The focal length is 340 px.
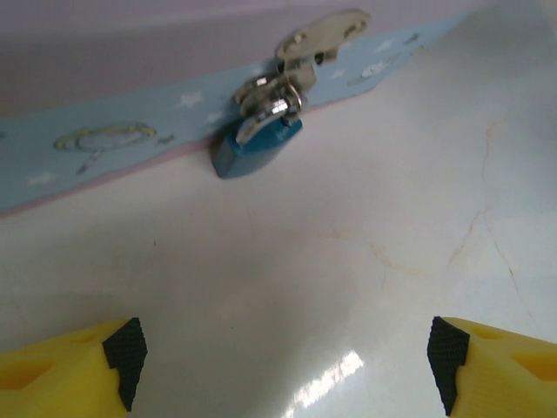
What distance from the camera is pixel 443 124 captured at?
17.4cm

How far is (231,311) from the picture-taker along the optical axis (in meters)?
0.112

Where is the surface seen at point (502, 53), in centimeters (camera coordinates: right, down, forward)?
(13.9, -9.6, 21.0)

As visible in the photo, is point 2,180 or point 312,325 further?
point 312,325

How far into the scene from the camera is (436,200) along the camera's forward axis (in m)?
0.161

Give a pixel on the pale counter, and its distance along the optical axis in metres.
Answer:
[348,245], 0.136 metres

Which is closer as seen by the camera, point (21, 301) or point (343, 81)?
point (21, 301)

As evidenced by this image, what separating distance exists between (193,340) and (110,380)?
30 mm

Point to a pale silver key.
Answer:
(324, 36)

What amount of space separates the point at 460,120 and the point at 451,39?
50 millimetres

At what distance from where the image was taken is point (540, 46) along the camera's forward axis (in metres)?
0.231

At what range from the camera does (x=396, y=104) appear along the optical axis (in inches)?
6.40

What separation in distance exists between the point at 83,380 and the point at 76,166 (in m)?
0.049

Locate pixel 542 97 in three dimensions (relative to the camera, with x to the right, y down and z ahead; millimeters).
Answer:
(171, -72, 220)

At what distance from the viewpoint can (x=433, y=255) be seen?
153 millimetres

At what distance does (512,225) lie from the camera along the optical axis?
181 mm

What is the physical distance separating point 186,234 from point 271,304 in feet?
0.123

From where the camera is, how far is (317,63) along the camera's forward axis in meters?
0.090

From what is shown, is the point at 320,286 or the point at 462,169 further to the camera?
the point at 462,169
